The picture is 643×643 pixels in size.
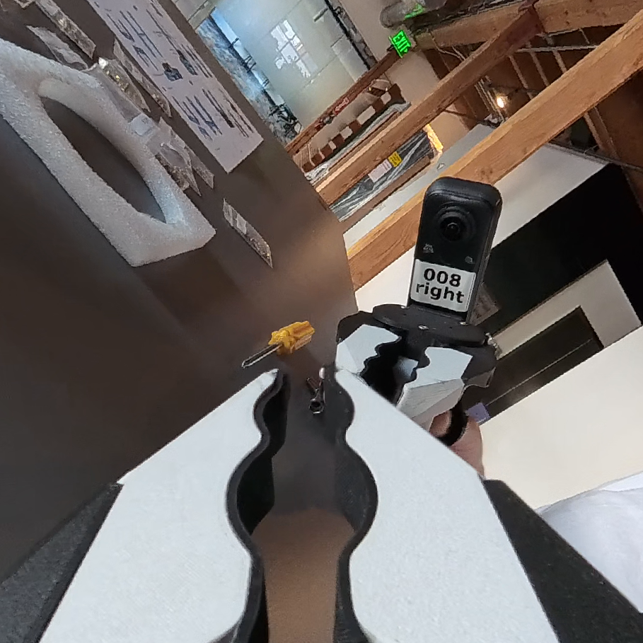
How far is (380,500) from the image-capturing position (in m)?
0.087

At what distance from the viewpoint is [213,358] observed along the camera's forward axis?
0.294 m

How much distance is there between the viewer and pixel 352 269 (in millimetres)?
3200

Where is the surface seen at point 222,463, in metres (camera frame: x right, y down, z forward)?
(-0.018, 0.026, 0.096)

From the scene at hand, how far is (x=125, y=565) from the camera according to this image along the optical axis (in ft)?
0.244

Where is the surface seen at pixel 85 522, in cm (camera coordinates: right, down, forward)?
(-3.6, 3.2, 8.2)

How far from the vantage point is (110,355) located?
0.718 feet

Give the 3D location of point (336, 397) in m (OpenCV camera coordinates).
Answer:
(0.003, 0.019, 0.124)

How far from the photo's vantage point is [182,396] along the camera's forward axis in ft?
0.795

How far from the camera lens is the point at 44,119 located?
0.913ft

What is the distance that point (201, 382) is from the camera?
0.266m

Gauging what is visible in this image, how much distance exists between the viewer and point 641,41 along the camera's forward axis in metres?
2.907
